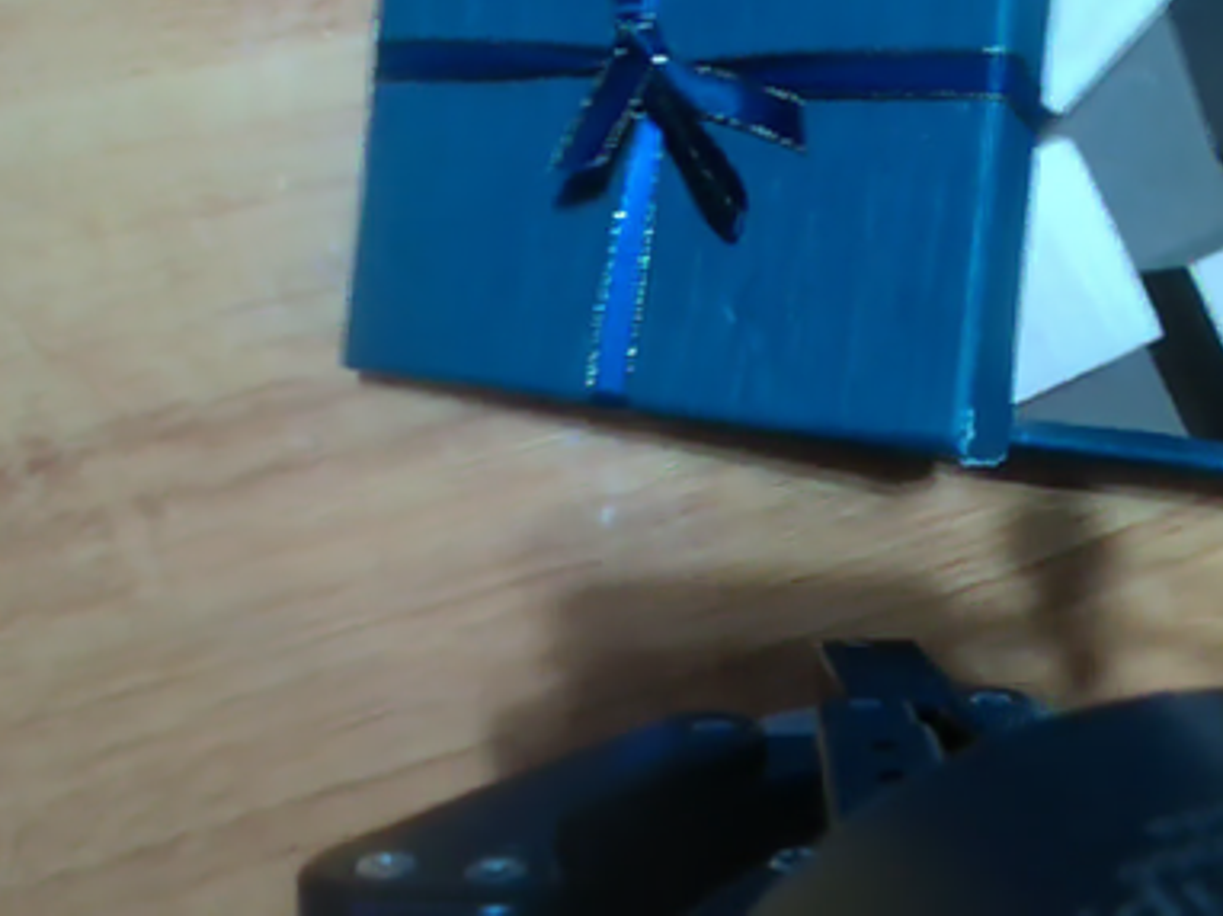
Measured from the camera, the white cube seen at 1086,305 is 33 centimeters away.
